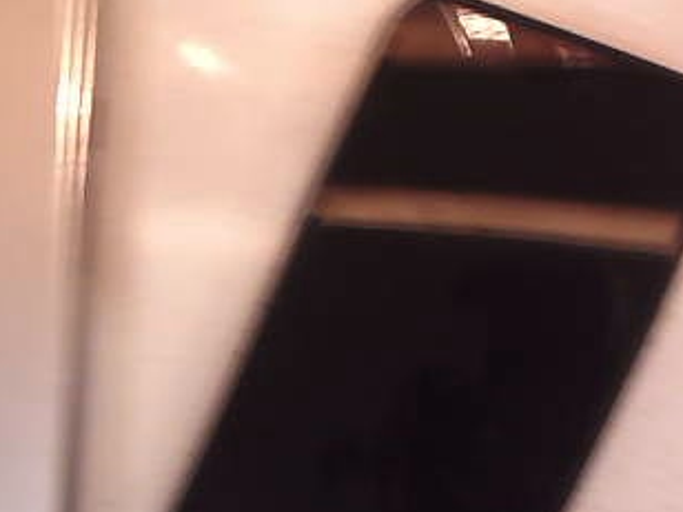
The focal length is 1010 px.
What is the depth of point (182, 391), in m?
0.261
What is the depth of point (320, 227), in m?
0.245
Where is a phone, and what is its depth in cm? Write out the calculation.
Pixel: (506, 202)
Opposite edges: (275, 287), (597, 435)
Apparent size = √((597 - 275)² + (435 - 287)²) = 354 px
Physical size ≈ 8.0 cm
Distance = focal length · physical size / apparent size = 1010 · 8.0 / 354 = 22.8 cm
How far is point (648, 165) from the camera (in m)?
0.224
